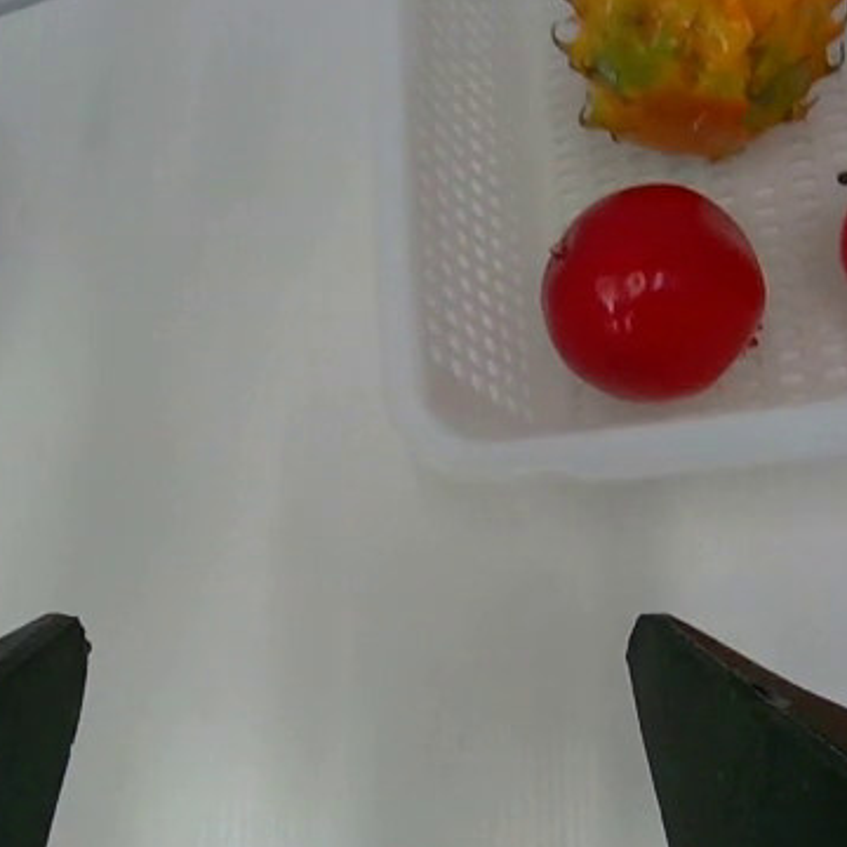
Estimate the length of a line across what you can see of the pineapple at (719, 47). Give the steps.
Actual size ~ 9.7 cm
Edge pixels: (561, 47), (834, 47)
Apparent size = 834 - 561 = 273 px
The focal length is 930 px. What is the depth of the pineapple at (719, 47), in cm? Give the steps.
Distance from the camera = focal length * actual size / apparent size = 930 * 9.7 / 273 = 33.0 cm
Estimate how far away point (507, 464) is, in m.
0.284
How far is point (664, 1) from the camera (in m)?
0.313
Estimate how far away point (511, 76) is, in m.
0.430
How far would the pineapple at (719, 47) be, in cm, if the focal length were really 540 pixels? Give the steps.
Distance from the camera = focal length * actual size / apparent size = 540 * 9.7 / 273 = 19.2 cm
